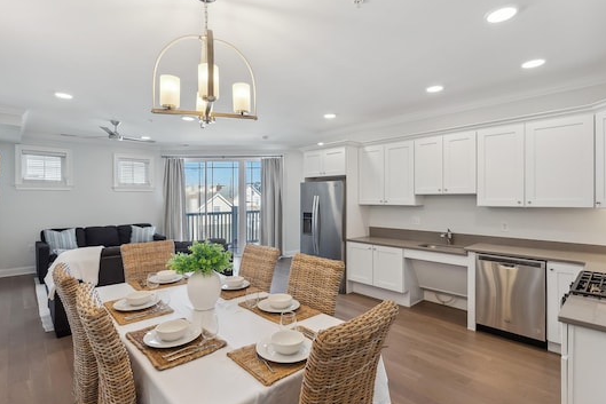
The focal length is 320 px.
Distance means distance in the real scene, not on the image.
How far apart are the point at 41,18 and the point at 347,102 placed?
3047 mm

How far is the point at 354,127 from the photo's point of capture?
537 centimetres

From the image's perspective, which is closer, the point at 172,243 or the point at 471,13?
the point at 471,13

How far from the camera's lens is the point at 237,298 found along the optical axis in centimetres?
218

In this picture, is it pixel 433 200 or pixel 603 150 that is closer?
pixel 603 150

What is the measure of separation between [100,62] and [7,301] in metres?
3.77

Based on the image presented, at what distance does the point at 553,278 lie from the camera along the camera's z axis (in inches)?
121

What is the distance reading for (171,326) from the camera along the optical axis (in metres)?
1.54

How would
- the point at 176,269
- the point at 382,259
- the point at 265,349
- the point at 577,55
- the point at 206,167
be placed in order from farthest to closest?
1. the point at 206,167
2. the point at 382,259
3. the point at 577,55
4. the point at 176,269
5. the point at 265,349

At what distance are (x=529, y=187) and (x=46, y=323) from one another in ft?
18.1

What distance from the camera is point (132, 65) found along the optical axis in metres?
2.89

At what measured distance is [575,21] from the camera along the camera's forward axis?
2279 millimetres

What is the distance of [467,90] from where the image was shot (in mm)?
3663

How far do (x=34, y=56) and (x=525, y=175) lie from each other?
4.81 m

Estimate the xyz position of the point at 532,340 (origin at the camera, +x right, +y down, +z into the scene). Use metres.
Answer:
(2.22, 1.35, 3.25)

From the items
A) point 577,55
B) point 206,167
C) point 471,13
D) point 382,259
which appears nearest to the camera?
point 471,13

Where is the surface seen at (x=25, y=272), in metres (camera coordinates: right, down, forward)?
(-5.17, 1.32, 5.81)

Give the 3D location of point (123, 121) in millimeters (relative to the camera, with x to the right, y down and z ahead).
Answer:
(-2822, -1254, 4946)

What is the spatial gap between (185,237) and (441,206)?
18.2 ft

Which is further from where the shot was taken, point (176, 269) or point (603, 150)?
point (603, 150)

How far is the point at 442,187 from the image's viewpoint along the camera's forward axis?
4161 millimetres

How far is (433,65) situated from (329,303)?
2.33 metres

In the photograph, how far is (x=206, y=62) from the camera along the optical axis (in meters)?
1.82
